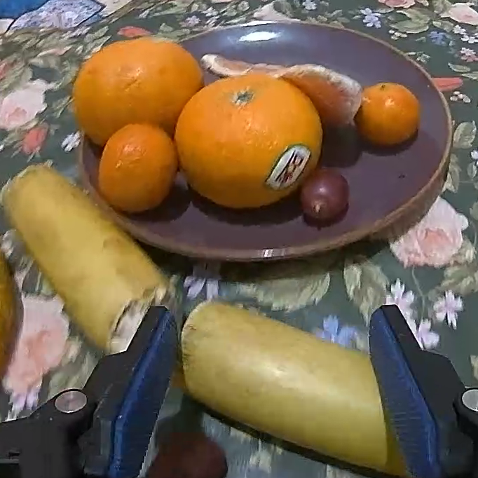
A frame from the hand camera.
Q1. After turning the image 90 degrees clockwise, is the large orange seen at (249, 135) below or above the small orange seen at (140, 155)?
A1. below

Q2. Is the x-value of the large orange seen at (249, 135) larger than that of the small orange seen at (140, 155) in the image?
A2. yes

